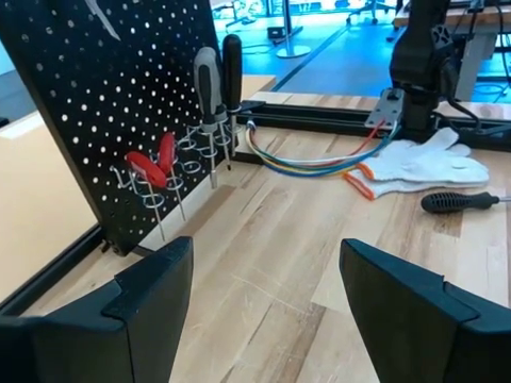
Q1. If I tell the robot to shift its gripper leftward in the camera frame, will that help it reach the slim red tool handle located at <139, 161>?
A1. yes

Q2. Which side of the slim red tool handle is its near side to the gripper, left or right, as the camera sees it?
A2. right

Q3. If the arm was aimed at the black screwdriver located at <231, 44> but stopped at the black-handled screwdriver located at <442, 202>, on which side of its target did it miss, left or right?
A3. right

Q4. A vertical partition drawn in the image halfway between the black-handled screwdriver located at <442, 202> and the black screwdriver located at <231, 44> splits the picture in two. Which part holds the black-handled screwdriver located at <442, 202>: left or right?
A4. right

